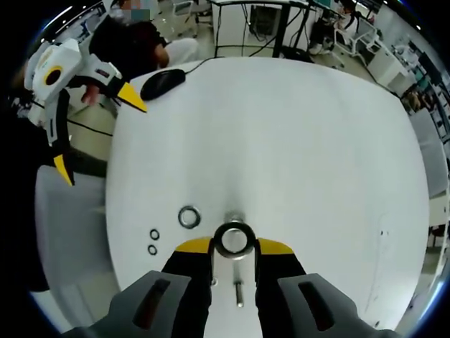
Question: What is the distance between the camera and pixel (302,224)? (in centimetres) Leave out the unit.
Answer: 20.6

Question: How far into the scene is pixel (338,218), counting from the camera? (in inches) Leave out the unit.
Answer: 8.0

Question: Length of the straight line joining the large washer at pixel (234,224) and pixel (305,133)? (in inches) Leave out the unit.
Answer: 8.5

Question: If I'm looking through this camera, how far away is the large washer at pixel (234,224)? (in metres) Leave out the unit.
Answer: 0.127

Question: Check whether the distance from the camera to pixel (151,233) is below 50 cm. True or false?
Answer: true

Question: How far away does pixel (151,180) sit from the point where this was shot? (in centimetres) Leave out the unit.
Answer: 23.4

